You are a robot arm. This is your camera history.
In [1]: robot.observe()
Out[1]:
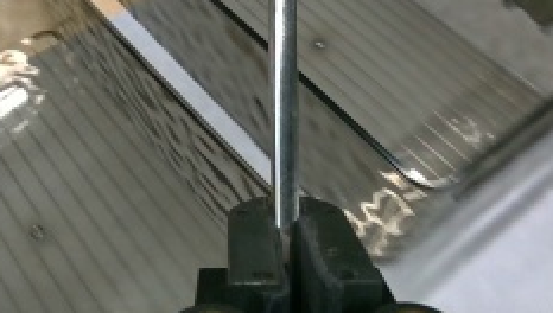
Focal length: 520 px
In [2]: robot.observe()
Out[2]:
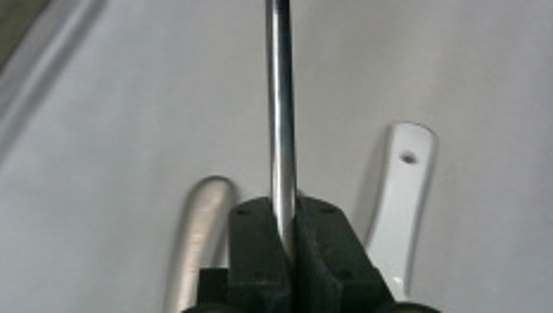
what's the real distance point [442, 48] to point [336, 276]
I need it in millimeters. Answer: Around 172 millimetres
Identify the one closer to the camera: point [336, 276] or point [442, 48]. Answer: Point [336, 276]
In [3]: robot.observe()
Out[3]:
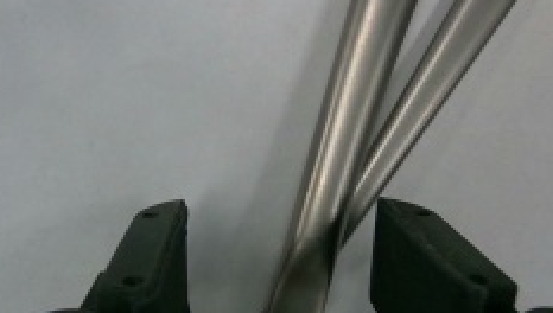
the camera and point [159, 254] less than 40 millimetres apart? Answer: No
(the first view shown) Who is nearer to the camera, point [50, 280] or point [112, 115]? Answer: Point [50, 280]
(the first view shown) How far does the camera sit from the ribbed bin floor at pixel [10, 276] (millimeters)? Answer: Around 233 millimetres
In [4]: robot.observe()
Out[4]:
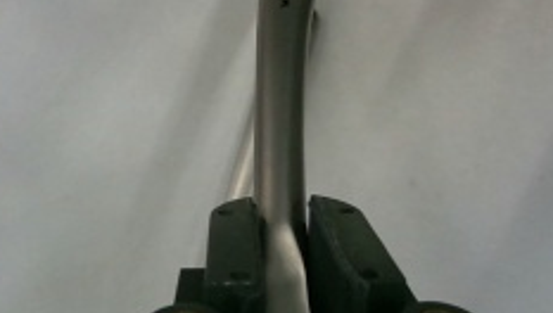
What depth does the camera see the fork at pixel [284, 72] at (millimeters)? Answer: Around 107 millimetres
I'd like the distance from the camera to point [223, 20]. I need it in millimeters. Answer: Around 180 millimetres
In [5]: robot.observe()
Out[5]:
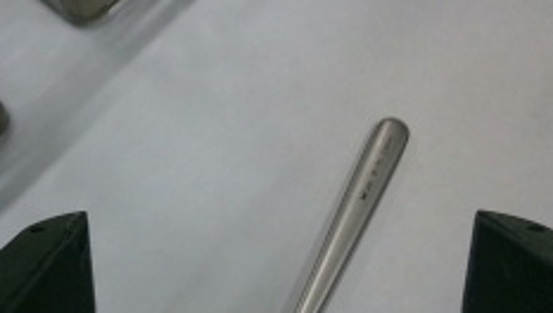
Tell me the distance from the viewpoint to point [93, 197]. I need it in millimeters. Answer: Around 181 millimetres
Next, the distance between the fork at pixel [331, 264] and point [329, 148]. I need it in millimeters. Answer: Around 45 millimetres
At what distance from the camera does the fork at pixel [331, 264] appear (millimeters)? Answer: Around 177 millimetres
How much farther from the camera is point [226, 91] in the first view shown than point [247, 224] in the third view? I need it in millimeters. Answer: 162 millimetres
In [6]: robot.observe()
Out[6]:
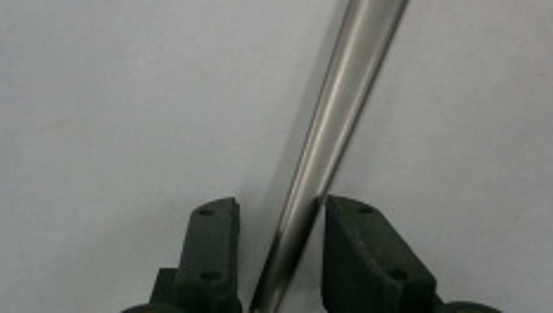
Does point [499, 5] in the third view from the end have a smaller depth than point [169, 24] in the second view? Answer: Yes
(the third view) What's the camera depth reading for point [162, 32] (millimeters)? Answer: Around 116 millimetres
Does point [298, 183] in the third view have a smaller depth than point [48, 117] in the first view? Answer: Yes
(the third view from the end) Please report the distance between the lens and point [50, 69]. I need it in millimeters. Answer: Around 172 millimetres
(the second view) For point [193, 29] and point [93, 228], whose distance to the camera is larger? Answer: Point [193, 29]
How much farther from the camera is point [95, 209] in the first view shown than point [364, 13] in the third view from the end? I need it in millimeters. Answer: 70 millimetres
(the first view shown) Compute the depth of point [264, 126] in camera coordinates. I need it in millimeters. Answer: Around 261 millimetres
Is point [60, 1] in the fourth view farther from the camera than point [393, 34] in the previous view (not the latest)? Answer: No
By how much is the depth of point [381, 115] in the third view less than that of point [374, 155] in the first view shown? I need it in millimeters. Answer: 76 millimetres
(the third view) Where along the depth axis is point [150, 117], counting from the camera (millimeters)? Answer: Around 115 millimetres
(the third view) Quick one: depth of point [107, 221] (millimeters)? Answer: Around 113 millimetres
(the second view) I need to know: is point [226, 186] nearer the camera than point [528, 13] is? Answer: Yes
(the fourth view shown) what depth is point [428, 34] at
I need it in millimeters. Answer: Around 184 millimetres
